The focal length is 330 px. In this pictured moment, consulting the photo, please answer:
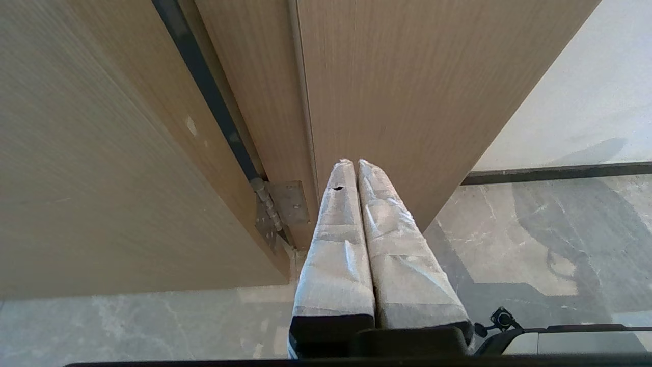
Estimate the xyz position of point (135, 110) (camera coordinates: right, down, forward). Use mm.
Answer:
(-102, -42, 177)

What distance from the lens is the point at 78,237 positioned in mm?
356

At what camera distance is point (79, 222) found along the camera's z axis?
1.030ft

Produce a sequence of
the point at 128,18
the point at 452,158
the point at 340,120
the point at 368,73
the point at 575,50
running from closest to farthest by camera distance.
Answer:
the point at 128,18, the point at 368,73, the point at 340,120, the point at 452,158, the point at 575,50

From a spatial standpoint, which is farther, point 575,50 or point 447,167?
point 575,50

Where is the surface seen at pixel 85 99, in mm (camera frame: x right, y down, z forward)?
(-122, -45, 167)

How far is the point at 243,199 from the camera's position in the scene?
0.352 m

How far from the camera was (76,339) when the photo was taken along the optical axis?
25.61 inches

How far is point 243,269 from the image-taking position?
1.734 ft

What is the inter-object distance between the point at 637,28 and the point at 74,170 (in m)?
0.621

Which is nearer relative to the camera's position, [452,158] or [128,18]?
[128,18]

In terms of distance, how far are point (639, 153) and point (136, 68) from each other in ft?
3.067

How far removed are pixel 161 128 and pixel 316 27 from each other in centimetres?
11.1

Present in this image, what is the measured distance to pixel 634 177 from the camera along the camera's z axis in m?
0.776

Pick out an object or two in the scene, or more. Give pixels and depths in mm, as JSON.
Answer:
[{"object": "tan wooden door", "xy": [407, 91], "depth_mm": 256}]

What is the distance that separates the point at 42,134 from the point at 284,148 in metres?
0.199

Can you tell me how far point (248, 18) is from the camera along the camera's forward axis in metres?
0.209

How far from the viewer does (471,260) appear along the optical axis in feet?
2.299
